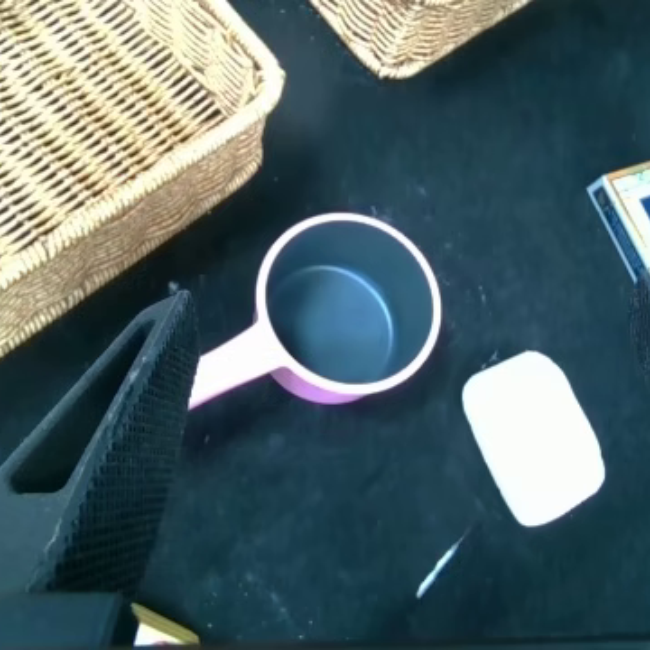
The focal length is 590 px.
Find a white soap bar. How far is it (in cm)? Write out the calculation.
Position in the image: (524, 412)
Opposite edges: (498, 365), (570, 508)
Size in pixels = sqrt((570 - 498)**2 + (508 - 365)**2) = 160 px
Actual size ~ 8.3 cm
Distance from the camera = focal length * actual size / size in pixels = 590 * 8.3 / 160 = 30.6 cm
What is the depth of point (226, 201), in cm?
32.0
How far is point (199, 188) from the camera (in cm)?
28.1
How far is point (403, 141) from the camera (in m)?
0.363
